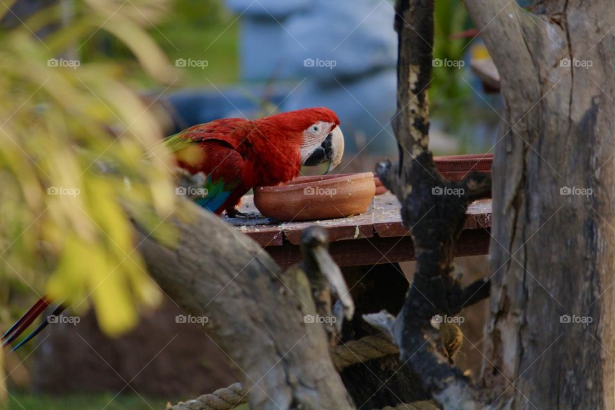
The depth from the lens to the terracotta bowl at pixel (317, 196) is one hundred seventy-six centimetres.
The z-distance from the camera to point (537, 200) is one hundred thirty-six centimetres.
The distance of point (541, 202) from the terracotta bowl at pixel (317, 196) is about forty-nine centimetres.
